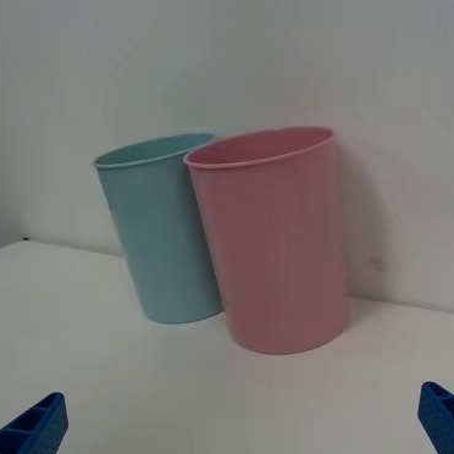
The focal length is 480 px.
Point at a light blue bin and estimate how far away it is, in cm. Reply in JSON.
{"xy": [160, 228], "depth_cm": 58.1}
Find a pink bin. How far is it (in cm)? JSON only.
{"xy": [273, 239], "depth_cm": 47.6}
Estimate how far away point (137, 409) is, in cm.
49.5
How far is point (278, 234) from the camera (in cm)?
47.3
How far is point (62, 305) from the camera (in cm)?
74.9
